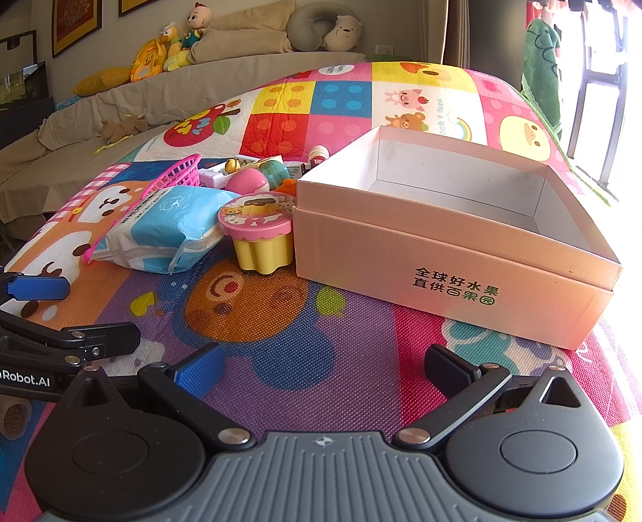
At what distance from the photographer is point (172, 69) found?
1.13 metres

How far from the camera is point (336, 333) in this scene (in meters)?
0.17

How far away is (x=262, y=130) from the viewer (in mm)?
449

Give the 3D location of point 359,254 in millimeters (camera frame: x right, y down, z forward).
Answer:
(22, -4, 178)

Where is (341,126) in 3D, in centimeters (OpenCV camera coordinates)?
(3.1, -21.3, 44.8)

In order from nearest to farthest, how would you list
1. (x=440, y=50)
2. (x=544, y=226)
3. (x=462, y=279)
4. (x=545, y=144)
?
(x=462, y=279), (x=544, y=226), (x=545, y=144), (x=440, y=50)

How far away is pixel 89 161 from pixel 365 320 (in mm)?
1257

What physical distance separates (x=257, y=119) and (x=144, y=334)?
0.40 m

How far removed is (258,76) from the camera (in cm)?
107.8

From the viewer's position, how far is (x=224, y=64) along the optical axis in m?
1.07

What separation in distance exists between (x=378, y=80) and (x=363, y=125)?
12.3 cm

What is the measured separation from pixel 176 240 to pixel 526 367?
0.23m

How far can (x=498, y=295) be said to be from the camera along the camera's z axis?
0.492ft

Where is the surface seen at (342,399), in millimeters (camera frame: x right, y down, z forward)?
(10, 65, 133)

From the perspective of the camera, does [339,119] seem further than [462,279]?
Yes

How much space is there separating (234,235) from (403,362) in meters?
0.12

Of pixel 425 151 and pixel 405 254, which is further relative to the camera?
pixel 425 151

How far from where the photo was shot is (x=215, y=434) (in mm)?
54

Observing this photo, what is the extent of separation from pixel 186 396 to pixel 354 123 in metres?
0.47

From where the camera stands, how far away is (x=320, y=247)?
7.33 inches

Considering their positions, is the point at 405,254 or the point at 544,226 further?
the point at 544,226

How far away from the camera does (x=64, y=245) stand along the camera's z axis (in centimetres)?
24.5

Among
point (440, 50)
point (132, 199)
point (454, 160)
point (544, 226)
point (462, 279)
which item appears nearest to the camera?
point (462, 279)
